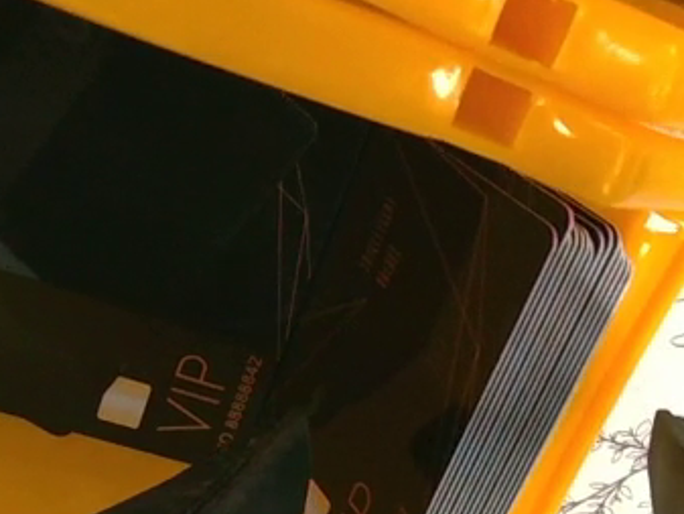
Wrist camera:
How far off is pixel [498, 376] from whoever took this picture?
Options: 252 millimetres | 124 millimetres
124 millimetres

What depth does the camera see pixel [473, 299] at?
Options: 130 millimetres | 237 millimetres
130 millimetres

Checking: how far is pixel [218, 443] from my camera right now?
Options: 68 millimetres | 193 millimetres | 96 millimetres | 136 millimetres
193 millimetres

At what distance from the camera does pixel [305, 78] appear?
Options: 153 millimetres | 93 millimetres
93 millimetres

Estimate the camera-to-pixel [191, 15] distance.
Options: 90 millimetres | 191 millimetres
90 millimetres

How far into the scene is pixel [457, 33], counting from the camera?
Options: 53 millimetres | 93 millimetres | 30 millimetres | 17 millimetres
93 millimetres

